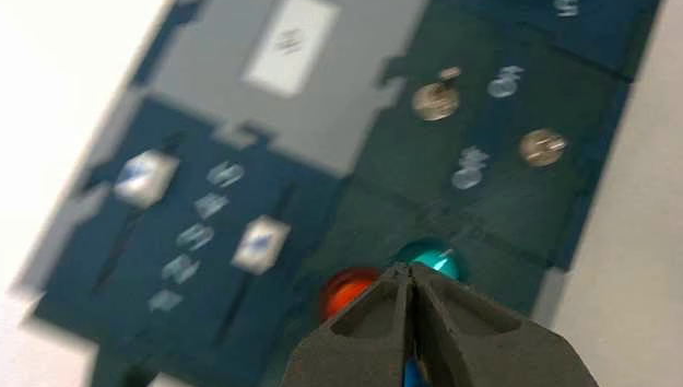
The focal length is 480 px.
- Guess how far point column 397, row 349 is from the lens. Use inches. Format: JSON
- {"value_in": 3}
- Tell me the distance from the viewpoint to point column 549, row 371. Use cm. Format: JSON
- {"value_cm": 7}
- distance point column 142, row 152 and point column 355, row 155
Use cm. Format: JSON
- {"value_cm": 9}
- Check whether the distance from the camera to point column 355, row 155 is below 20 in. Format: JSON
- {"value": true}
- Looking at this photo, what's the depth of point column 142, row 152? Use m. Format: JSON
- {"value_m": 0.22}
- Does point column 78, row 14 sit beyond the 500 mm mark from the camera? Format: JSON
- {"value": false}
